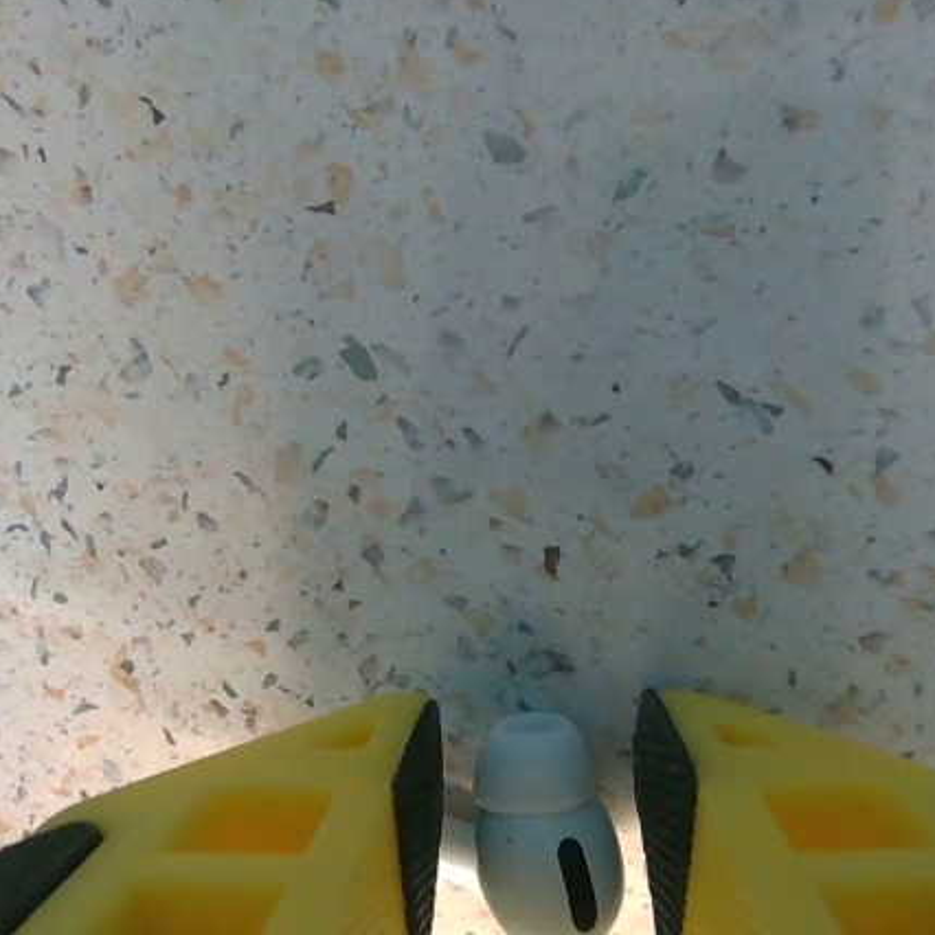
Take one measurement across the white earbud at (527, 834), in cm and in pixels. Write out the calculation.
Real size ≈ 1.4 cm
Edge pixels: (472, 854), (604, 808)
Size in pixels = √((604 − 472)² + (854 − 808)²) = 140 px
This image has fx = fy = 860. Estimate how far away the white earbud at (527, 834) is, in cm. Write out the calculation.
Distance from the camera = focal length × real size ÷ size in pixels = 860 × 1.4 ÷ 140 = 8.6 cm
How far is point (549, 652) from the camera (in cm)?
9.3
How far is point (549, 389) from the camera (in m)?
0.087
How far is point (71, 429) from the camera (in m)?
0.101
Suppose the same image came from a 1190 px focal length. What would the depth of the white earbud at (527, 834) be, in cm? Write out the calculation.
Distance from the camera = focal length × real size ÷ size in pixels = 1190 × 1.4 ÷ 140 = 11.9 cm
